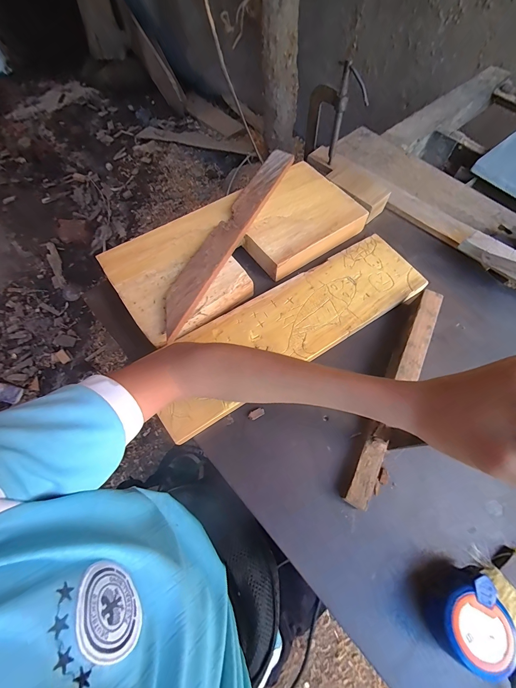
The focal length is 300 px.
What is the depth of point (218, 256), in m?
0.43
